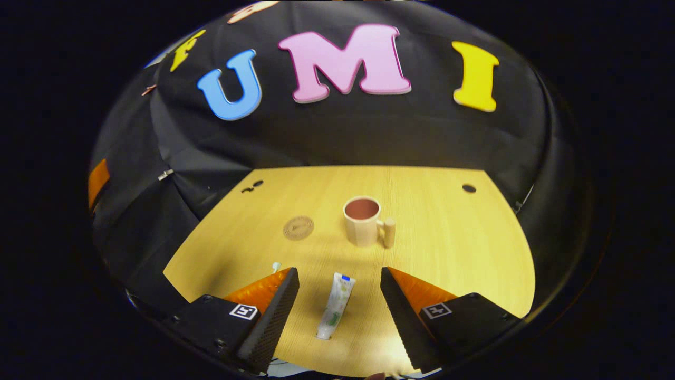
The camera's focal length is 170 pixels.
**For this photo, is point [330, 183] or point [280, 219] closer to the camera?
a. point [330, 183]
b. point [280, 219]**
b

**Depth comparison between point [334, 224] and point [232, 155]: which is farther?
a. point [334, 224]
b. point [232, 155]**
b

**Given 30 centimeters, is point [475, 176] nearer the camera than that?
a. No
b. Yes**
a

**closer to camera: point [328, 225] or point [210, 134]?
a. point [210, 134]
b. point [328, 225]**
b

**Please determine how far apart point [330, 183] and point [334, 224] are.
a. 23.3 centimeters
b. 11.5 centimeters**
a

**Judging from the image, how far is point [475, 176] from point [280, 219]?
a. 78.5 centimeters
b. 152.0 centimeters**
a

